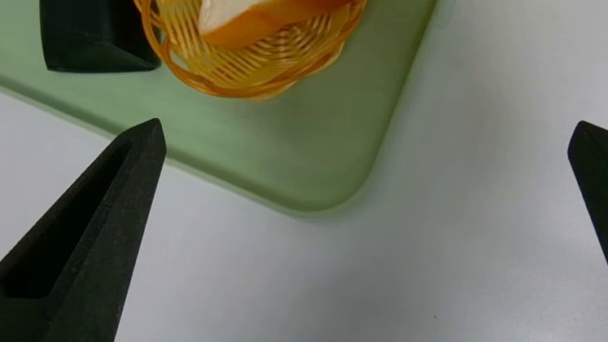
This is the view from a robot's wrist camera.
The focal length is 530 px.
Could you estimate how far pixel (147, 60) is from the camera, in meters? Around 0.275 meters.
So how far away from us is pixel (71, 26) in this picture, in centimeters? The depth is 26.5 centimeters.
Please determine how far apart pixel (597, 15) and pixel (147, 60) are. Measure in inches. About 8.6 inches.
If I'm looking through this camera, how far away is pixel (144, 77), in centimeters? It's 29.4 centimeters away.
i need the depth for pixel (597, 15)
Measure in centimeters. I'd estimate 23.3 centimeters.
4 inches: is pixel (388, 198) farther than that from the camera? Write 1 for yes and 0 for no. 1
